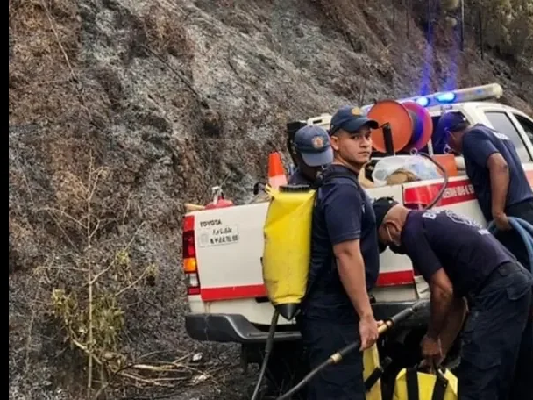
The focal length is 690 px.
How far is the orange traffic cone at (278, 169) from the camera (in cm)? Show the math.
Edge pixels: (275, 151), (275, 188)
Real size ≈ 28.3 cm
Apparent size = 188 − 151 = 37 px
Distance from the camera = focal length × real size / apparent size = 690 × 28.3 / 37 = 527.8 cm
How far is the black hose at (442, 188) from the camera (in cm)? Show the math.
Edge pixels: (427, 154), (432, 208)
Real size ≈ 31.4 cm
Apparent size = √((432 − 427)² + (208 − 154)²) = 54 px
Distance from the camera = focal length × real size / apparent size = 690 × 31.4 / 54 = 401.2 cm
